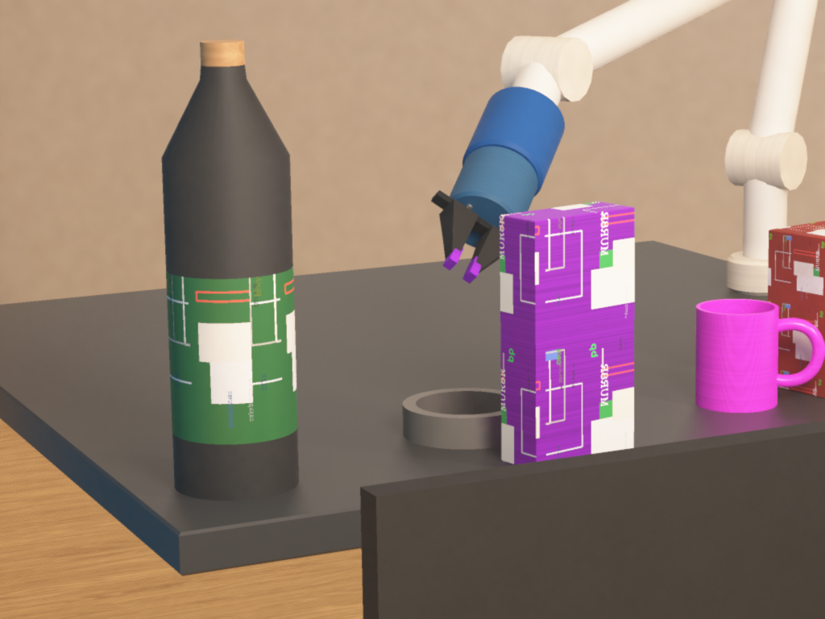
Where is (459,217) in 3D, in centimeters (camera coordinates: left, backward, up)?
(-3.9, -180.6, 7.7)

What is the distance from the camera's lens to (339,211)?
5.551 metres

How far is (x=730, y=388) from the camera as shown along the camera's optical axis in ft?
5.610

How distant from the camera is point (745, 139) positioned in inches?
85.51

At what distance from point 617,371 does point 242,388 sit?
286 mm

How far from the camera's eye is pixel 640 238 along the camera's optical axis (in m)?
5.303

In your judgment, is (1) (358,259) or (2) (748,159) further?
(1) (358,259)

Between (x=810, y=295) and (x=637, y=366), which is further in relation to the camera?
(x=637, y=366)

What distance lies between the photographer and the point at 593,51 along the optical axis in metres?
1.977

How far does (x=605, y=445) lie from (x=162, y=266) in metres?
4.240

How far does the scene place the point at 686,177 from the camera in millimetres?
5236

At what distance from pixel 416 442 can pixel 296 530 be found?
0.200m

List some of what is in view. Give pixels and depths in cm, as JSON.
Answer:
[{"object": "bottle", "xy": [230, 290], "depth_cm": 146.6}]

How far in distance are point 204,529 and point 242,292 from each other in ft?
0.529

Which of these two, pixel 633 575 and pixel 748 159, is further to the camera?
pixel 748 159

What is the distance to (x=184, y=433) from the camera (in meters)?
1.500

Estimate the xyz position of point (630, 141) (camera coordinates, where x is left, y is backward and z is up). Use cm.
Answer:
(-52.7, -526.4, 40.7)

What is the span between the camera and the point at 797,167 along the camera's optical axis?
217.1 centimetres
